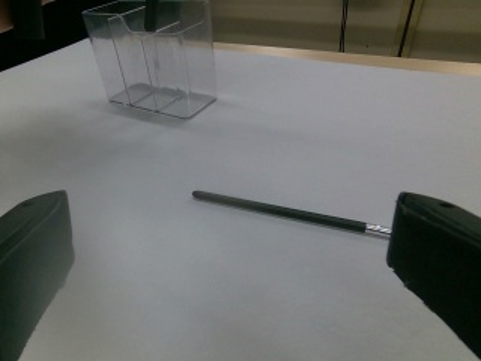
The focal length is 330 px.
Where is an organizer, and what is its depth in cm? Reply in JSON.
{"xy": [155, 63], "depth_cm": 31.3}
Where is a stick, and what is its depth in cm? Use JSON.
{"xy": [287, 211], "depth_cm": 21.5}
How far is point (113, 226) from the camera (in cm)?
22.6
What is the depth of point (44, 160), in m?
0.31
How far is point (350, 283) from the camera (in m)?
0.17
